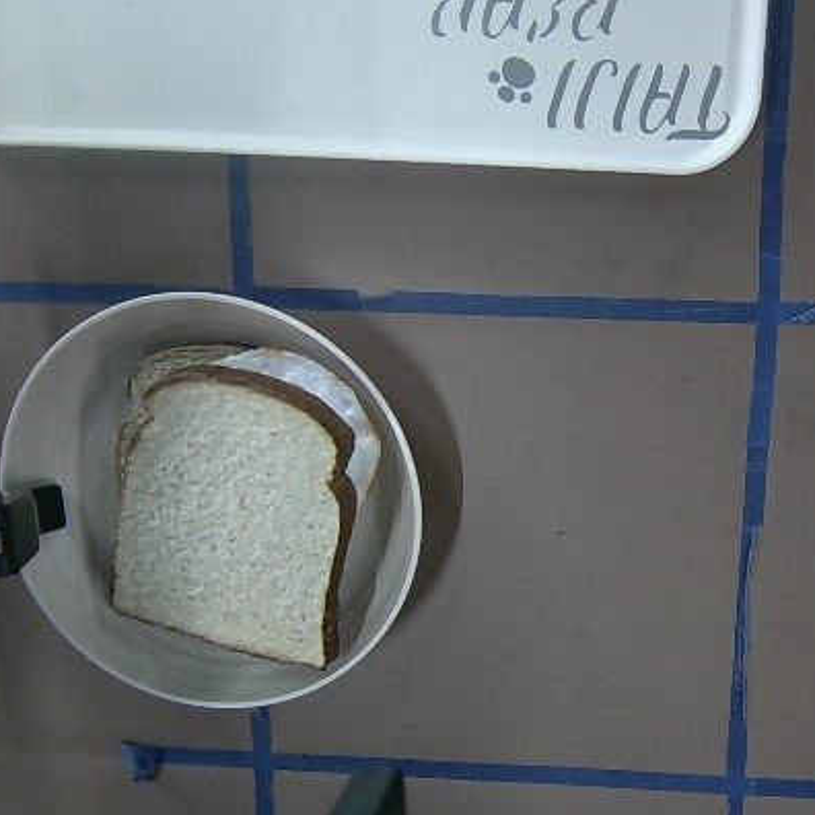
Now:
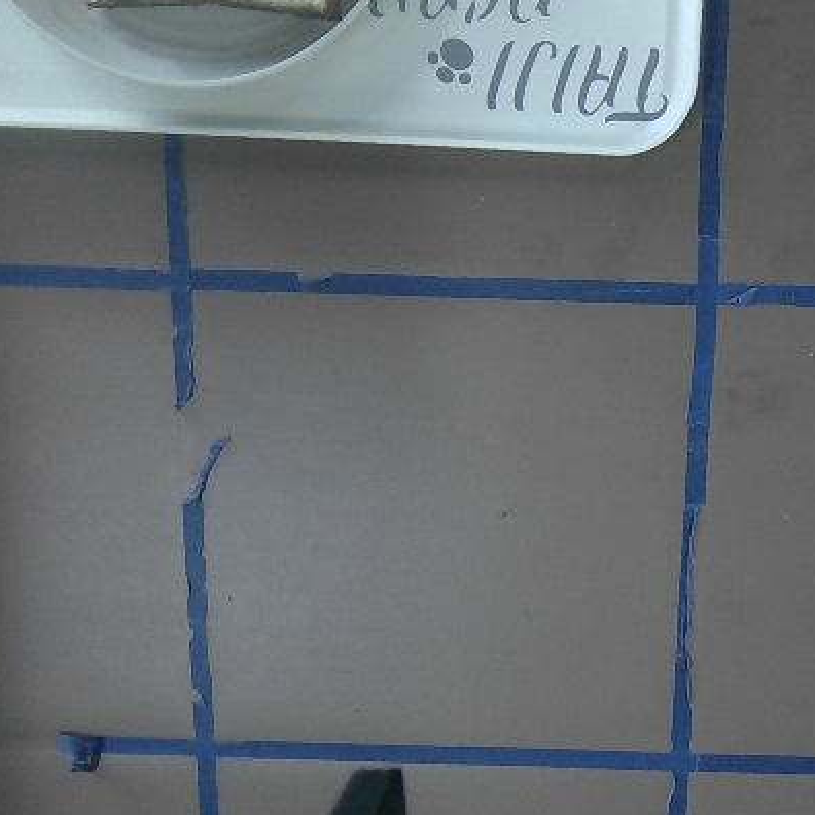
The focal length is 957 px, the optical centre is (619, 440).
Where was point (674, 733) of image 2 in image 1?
[729, 756]
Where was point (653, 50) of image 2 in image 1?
[715, 67]
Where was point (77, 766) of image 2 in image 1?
[138, 776]
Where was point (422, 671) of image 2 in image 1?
[477, 689]
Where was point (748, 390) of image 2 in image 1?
[808, 410]
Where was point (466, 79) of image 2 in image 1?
[526, 98]
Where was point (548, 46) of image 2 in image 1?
[610, 64]
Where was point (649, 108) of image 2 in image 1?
[710, 125]
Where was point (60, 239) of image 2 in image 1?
[127, 258]
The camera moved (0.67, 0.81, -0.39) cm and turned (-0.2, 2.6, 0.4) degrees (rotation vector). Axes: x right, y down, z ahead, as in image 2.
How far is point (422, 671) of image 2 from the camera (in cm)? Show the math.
In image 1: (477, 689)
Lens distortion: small
Without the rotation = (477, 689) rotated by (0.2, -2.6, -0.4) degrees = (434, 689)
Shift in y = 689 - 671 = 18 px
Pixels from centre = 689 - 440 = 249 px
Depth = (focal length * move down - pixels from centre * move ahead) / shift = (957 * 0.81 - 249 * (-0.39)) / 18 = (775.17 - (-97.11)) / 18 = 872.28 / 18 = 48.5 cm
